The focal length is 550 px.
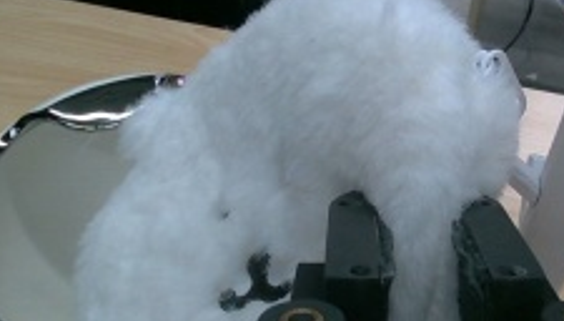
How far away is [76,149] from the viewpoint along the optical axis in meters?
0.228

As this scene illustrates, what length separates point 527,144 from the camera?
359mm

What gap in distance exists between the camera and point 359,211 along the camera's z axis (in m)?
0.088

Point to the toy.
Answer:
[339, 119]

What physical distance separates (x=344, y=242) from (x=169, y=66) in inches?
15.32

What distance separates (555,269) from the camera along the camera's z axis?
0.529 feet

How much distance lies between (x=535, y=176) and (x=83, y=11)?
0.460m

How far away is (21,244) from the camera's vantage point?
0.229 m

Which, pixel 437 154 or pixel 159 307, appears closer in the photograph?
pixel 437 154

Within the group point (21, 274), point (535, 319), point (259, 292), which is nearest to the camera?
point (535, 319)

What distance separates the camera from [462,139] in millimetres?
85

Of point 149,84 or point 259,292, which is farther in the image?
point 149,84

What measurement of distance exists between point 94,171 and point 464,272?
0.612 feet

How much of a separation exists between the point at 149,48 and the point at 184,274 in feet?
1.249

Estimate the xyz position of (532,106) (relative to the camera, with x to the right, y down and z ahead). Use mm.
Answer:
(187, -41, 389)

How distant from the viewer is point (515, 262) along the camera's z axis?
0.235 feet

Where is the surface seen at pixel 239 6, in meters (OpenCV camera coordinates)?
(-0.102, -0.399, 1.490)

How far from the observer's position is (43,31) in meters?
0.494

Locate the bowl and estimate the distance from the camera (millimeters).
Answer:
(26, 194), 230 millimeters
